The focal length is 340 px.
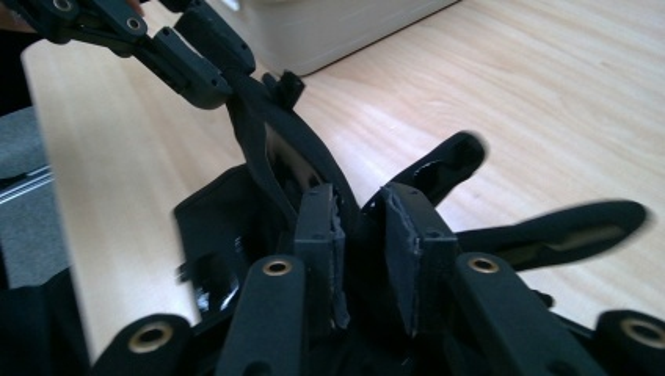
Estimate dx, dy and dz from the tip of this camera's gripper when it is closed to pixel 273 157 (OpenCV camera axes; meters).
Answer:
(-0.034, -0.020, 0.035)

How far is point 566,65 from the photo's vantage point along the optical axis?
288 millimetres

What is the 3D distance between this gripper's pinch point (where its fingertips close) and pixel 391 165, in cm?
13.3

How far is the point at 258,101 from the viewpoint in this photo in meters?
0.146

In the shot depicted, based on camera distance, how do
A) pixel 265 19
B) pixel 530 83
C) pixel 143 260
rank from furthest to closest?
1. pixel 530 83
2. pixel 265 19
3. pixel 143 260

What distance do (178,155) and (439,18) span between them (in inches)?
11.31

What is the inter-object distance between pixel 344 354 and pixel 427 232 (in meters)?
0.104

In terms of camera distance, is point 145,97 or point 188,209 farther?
point 145,97

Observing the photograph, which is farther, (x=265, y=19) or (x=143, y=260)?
(x=265, y=19)

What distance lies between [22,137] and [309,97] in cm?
138.8

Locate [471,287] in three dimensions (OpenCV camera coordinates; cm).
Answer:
(2.6, 1.8, 6.2)

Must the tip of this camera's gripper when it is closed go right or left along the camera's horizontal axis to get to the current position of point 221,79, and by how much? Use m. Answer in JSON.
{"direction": "left", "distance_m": 0.059}

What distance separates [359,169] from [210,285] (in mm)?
121

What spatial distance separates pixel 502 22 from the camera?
33.4 cm

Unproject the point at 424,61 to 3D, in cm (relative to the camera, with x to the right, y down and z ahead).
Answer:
(8.3, -11.4, 30.7)

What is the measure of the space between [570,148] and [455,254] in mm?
216

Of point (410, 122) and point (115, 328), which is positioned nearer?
point (115, 328)

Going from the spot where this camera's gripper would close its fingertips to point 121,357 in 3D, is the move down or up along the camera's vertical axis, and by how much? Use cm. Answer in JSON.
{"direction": "down", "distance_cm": 2.0}

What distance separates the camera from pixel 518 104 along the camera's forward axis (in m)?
0.265

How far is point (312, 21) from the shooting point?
0.872 ft

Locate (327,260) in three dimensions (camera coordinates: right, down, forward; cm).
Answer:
(-0.1, 1.6, 7.4)

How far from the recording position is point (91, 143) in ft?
0.917

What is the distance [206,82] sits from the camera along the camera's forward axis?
15.1 cm

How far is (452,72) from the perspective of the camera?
0.966 feet

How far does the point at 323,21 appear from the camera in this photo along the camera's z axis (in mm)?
272

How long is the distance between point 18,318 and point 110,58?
253 millimetres

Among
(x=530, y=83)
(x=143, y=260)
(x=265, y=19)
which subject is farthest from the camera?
(x=530, y=83)
